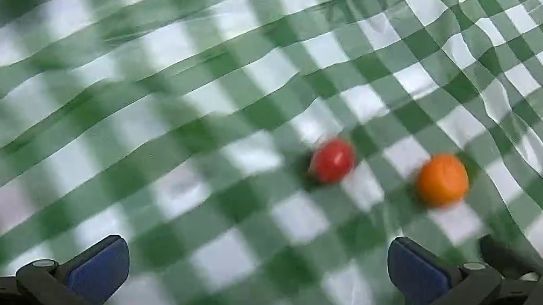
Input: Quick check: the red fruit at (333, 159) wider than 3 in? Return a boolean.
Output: false
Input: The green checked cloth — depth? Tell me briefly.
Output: Looks like 11 in.
